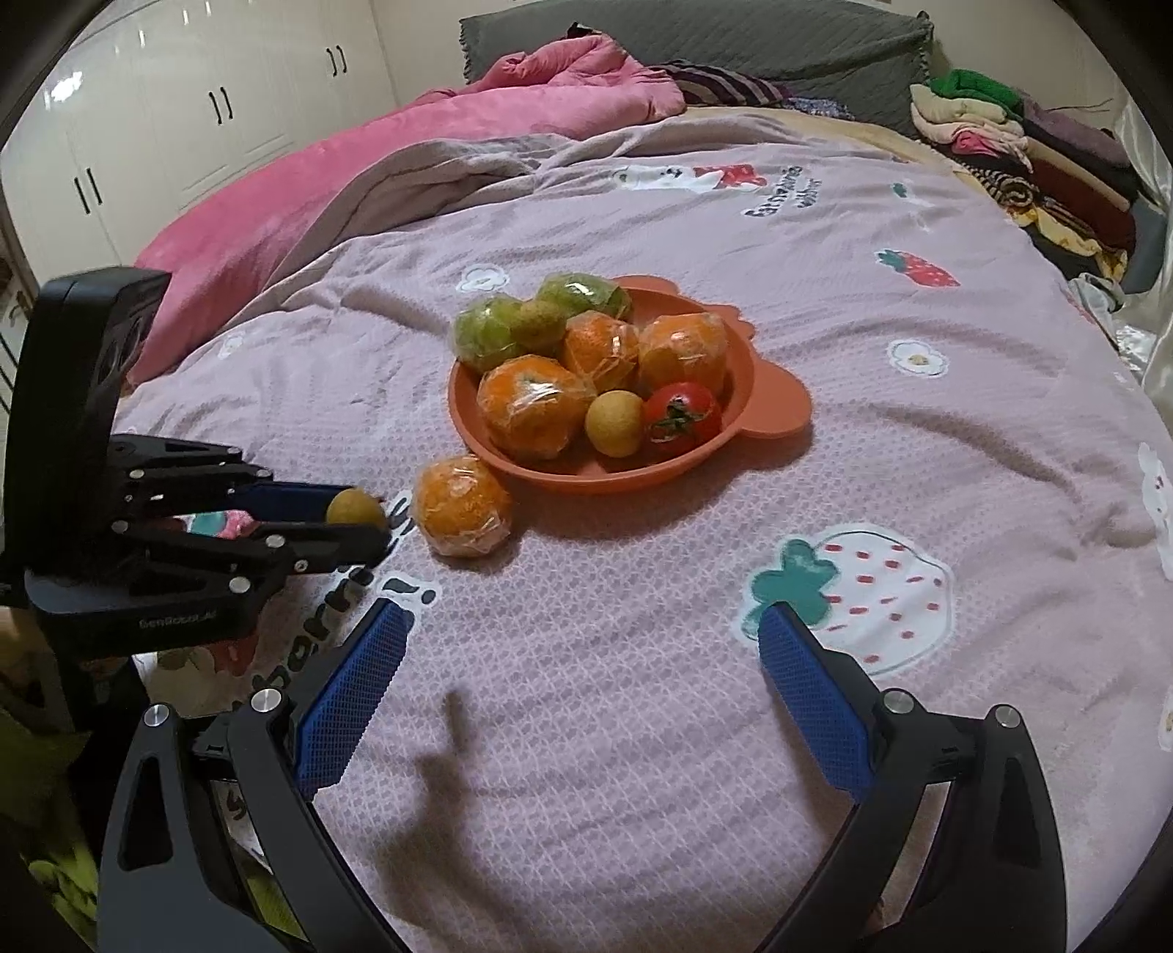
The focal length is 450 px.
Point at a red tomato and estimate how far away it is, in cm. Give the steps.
Position in the image: (682, 415)
Opposite edges: (647, 434), (715, 399)
Span in pixels = √((715 - 647)² + (434 - 399)²) = 76 px
Actual span ≈ 2.7 cm
Depth = focal length · actual span / span in pixels = 450 · 2.7 / 76 = 16.0 cm
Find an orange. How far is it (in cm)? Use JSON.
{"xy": [531, 402], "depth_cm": 16.2}
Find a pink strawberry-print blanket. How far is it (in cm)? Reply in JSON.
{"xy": [580, 765], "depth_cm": 10.8}
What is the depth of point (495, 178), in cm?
42.2
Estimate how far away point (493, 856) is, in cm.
9.3
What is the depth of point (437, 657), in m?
0.139
